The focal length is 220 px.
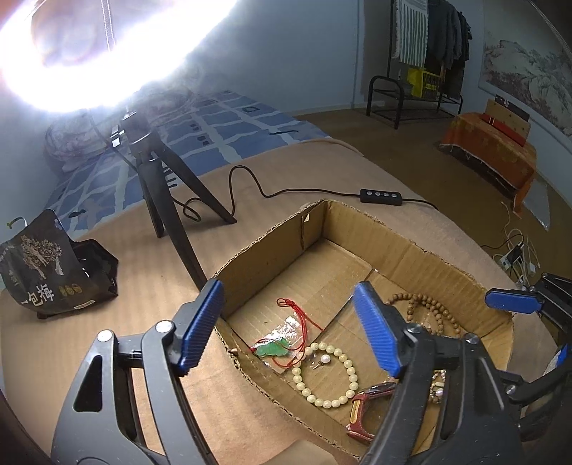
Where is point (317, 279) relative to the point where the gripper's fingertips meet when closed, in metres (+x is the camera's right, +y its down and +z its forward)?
(0.034, 0.022, 0.099)

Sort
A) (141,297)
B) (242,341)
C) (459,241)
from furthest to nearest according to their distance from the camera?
1. (459,241)
2. (141,297)
3. (242,341)

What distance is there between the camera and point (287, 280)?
231 millimetres

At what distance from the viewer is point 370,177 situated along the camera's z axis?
379mm

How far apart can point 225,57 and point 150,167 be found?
1368 millimetres

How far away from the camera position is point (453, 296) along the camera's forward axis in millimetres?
168

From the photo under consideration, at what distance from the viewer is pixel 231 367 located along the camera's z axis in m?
0.170

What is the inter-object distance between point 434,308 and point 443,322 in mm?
20

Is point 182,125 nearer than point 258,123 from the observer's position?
No

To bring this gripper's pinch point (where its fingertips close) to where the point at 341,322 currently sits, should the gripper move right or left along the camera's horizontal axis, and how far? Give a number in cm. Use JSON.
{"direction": "right", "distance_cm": 5.4}

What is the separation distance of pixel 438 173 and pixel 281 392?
4.212 feet

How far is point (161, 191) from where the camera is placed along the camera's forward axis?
18.3cm

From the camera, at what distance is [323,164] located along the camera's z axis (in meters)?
0.412

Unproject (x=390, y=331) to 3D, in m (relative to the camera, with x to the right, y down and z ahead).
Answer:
(0.039, 0.040, 0.070)

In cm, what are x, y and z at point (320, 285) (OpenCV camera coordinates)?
(3.6, 6.3, 22.4)

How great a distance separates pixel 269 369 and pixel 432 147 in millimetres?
1632

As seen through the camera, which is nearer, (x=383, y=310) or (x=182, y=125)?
(x=383, y=310)

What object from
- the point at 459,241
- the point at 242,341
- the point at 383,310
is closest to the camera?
the point at 383,310

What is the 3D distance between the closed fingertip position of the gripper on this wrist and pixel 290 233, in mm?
96

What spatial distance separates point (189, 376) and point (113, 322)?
0.425 ft

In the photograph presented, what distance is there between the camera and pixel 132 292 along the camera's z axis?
0.225 m

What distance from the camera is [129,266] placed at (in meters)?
0.253

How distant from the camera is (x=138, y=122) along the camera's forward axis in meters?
0.150

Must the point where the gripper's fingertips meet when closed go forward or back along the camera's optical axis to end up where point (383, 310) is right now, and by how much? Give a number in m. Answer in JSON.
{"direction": "back", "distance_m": 0.048}

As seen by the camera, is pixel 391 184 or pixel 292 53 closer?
pixel 391 184

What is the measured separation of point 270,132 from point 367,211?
38.4cm

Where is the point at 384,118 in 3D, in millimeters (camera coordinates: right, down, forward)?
(833, -919, 1592)
